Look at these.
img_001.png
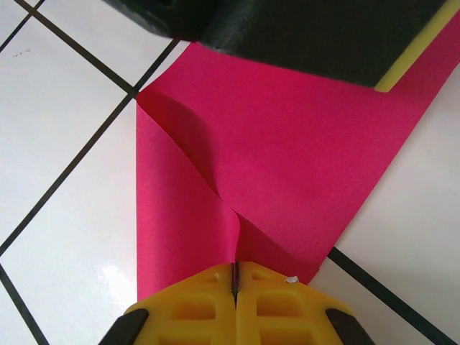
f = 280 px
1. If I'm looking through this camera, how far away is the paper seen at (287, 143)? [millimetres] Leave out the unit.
102
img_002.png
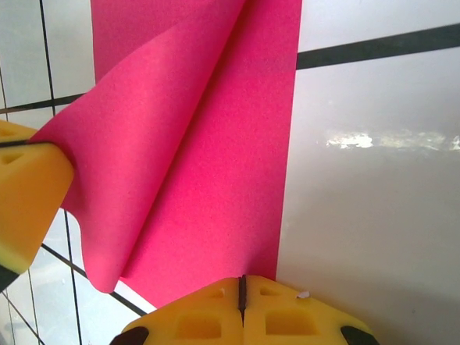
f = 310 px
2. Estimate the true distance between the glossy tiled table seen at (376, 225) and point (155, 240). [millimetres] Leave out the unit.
85
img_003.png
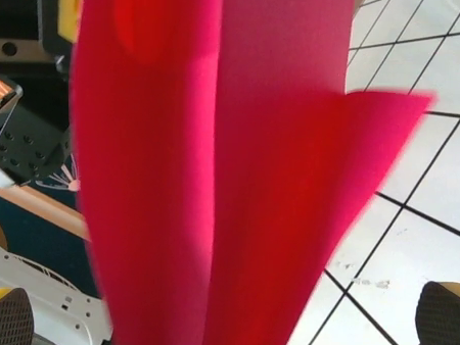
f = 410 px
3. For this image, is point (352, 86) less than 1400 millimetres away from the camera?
Yep
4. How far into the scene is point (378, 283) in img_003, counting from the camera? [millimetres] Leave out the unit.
367
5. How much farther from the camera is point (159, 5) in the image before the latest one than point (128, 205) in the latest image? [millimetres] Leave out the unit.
27
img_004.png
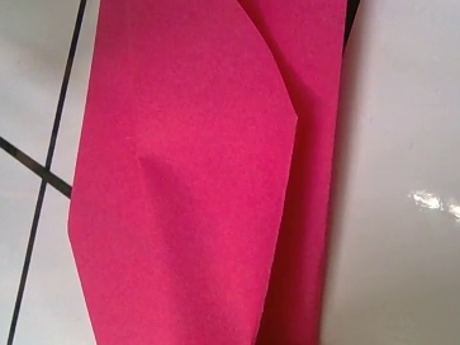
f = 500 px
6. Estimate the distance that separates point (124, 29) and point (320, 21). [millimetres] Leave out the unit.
66
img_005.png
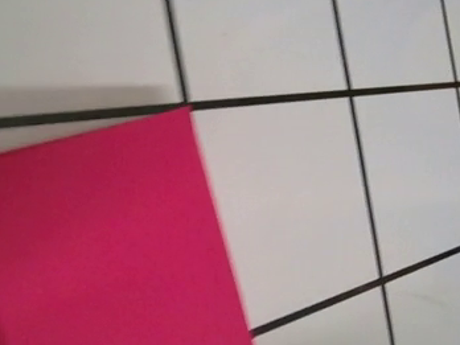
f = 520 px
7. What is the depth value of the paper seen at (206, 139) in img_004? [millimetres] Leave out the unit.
105
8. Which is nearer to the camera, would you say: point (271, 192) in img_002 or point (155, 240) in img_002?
point (271, 192) in img_002
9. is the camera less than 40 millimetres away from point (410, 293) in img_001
Nope
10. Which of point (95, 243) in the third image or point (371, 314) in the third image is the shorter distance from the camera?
point (95, 243) in the third image
